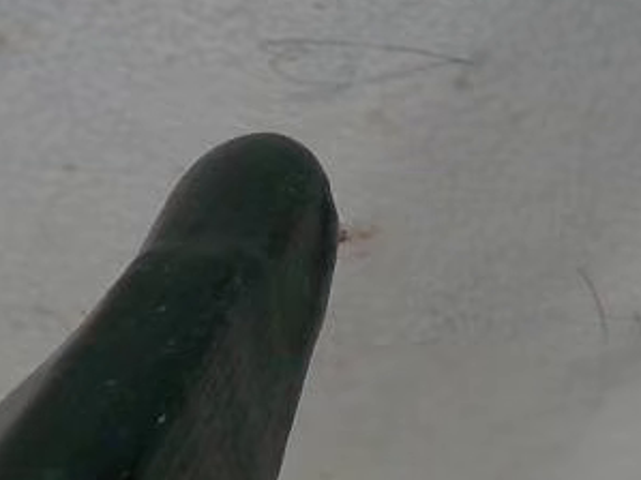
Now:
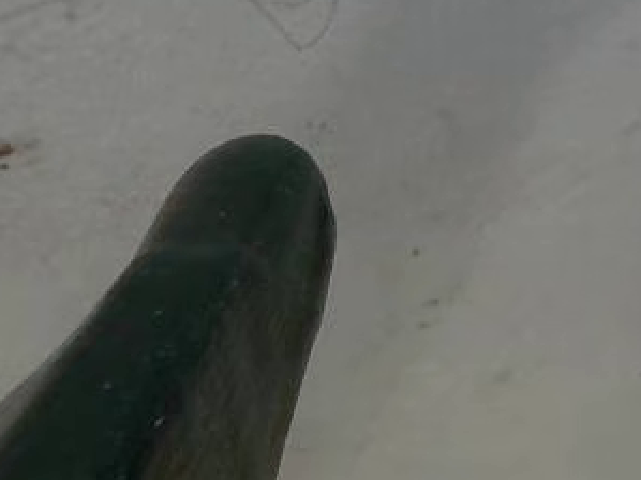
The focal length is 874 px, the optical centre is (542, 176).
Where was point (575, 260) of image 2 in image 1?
out of view
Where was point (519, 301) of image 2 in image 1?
out of view
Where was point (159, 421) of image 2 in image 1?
on the gripper
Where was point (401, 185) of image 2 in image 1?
out of view
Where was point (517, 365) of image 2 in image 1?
out of view
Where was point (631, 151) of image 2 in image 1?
out of view
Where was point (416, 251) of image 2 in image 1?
out of view
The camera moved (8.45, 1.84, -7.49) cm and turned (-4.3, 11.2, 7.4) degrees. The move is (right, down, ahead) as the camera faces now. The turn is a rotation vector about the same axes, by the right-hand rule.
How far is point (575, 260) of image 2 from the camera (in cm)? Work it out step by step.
In image 1: out of view, so can't triangulate
Estimated depth ≈ 43.0 cm
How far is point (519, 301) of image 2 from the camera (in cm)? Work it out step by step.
In image 1: out of view, so can't triangulate
Estimated depth ≈ 44.3 cm
